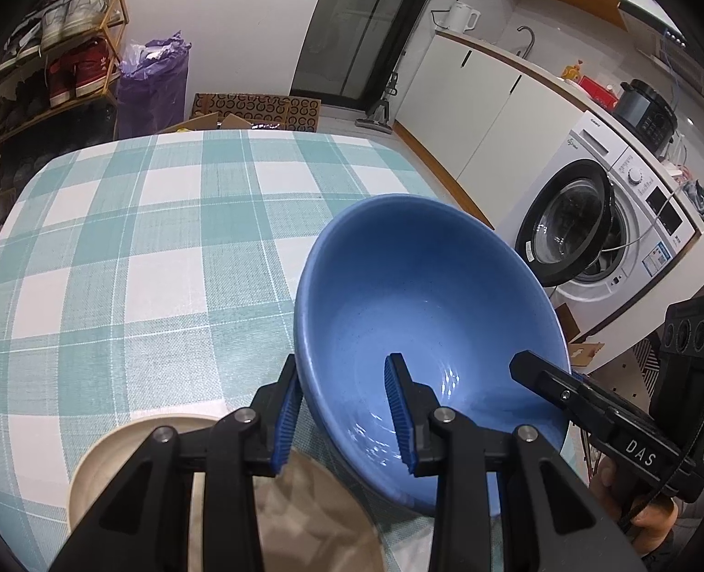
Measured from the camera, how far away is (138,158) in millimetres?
279

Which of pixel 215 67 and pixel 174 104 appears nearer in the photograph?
pixel 174 104

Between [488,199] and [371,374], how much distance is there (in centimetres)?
135.9

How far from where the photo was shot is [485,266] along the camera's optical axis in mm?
179

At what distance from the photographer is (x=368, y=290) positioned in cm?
17.3

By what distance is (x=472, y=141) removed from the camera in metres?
1.25

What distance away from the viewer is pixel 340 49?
1251 millimetres

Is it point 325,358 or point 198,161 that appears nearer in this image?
point 325,358

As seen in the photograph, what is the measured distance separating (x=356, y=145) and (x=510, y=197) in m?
1.00

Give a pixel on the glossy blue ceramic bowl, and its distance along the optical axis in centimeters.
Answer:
(422, 314), 19.3 centimeters

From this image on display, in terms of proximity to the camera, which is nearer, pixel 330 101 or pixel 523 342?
pixel 523 342

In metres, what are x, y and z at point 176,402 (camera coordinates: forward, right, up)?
(0.158, -0.124, -0.082)

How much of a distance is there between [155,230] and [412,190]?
1.206ft

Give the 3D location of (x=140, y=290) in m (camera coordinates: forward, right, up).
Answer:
(0.192, -0.181, -0.003)

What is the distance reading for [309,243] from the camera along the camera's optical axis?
0.942ft

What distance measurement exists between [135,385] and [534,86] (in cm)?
154.3

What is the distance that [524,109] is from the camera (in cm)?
91.7

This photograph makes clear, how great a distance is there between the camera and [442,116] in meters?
1.39
